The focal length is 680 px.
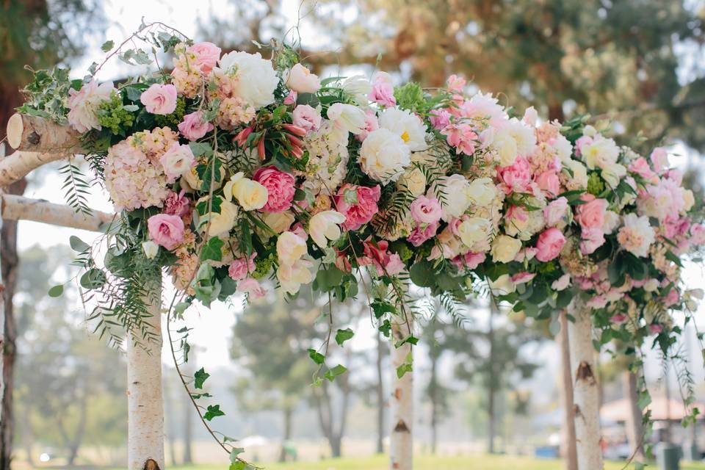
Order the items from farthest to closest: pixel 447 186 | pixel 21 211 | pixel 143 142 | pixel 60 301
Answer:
pixel 60 301 > pixel 21 211 > pixel 447 186 > pixel 143 142

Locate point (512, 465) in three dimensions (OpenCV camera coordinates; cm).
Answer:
(236, 340, 1005)

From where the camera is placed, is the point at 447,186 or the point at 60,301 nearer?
the point at 447,186

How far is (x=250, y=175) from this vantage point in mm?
1849

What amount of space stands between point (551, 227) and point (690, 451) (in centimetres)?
1518

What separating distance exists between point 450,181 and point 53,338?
35.8 metres

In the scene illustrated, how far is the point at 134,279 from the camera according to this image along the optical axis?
1860 mm

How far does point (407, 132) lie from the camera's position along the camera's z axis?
2.02 m

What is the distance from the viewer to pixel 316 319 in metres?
2.16

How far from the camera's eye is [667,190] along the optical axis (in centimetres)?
288

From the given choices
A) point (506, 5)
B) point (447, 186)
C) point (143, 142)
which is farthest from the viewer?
point (506, 5)

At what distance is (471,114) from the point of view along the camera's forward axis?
228cm

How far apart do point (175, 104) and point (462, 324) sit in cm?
124

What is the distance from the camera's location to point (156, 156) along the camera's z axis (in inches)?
70.1

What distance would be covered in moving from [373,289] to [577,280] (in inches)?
43.4

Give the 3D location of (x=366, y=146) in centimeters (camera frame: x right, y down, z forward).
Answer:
(4, -25, 194)

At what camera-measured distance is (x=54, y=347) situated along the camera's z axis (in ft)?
112

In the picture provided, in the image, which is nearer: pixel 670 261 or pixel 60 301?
pixel 670 261

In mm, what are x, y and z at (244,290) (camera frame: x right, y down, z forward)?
(-309, 159, 1958)

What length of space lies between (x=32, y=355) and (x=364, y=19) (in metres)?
30.6

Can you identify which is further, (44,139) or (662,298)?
(662,298)

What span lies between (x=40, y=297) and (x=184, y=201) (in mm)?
37068

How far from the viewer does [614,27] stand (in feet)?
31.5
